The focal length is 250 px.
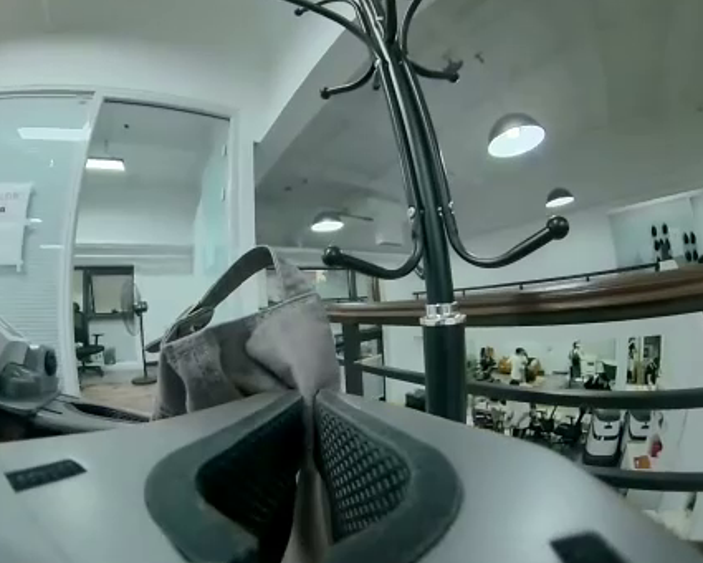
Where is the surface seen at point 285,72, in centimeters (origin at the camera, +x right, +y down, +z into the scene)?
(-38.5, -136.9, 128.5)

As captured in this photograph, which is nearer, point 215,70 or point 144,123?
point 215,70

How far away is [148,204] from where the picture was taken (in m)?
3.10

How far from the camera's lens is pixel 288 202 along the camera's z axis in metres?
4.49

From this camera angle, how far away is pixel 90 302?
2776 mm

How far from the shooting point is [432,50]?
1.81 metres

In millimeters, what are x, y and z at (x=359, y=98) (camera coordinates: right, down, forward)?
(163, -2136, 2542)

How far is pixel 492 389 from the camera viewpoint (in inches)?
23.29

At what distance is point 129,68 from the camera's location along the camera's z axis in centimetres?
92.2

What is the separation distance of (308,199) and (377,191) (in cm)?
137.3

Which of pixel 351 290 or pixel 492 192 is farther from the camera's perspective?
pixel 351 290

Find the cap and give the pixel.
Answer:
[240, 341]

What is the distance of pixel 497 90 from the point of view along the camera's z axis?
2385 millimetres

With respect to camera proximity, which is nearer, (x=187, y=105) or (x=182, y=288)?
(x=187, y=105)

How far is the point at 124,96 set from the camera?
0.94 meters

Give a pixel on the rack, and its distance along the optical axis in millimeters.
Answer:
(416, 146), 294 millimeters

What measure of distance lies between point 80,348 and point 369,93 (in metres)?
5.45

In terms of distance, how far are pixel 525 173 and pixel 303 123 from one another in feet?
13.95

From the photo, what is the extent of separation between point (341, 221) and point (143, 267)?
337.0 cm
